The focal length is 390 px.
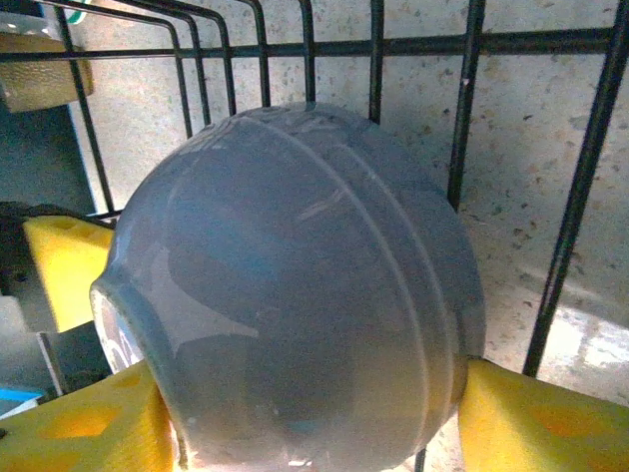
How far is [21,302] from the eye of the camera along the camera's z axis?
188 millimetres

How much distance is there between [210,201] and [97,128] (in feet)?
1.573

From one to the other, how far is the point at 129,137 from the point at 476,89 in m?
0.356

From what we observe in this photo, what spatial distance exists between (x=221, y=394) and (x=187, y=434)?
1.0cm

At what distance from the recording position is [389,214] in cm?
7.7

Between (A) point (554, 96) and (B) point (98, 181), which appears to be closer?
(A) point (554, 96)

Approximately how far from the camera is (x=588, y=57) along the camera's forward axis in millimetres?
84

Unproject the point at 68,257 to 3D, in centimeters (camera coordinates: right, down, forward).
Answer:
(-11.3, 1.0, 17.9)

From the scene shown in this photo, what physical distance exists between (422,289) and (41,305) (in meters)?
0.192

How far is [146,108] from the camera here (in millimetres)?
314

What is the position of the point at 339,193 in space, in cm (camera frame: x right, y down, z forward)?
(0.5, -0.8, 7.6)

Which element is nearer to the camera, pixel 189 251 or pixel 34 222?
pixel 189 251

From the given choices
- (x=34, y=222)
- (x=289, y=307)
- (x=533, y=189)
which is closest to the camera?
(x=289, y=307)

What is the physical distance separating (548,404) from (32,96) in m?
0.484

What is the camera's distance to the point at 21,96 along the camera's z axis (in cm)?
38.2

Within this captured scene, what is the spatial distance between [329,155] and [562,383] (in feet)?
0.310

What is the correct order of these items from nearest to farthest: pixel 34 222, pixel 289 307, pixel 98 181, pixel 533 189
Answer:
1. pixel 289 307
2. pixel 533 189
3. pixel 34 222
4. pixel 98 181

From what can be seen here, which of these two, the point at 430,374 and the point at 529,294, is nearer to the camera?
the point at 430,374

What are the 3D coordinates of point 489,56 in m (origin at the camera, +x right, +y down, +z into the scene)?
(0.045, -0.046, 0.100)

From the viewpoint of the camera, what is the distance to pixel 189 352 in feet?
0.235

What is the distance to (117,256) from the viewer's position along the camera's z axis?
8.8 centimetres

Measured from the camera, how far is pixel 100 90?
407mm

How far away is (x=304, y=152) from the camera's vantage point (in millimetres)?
81
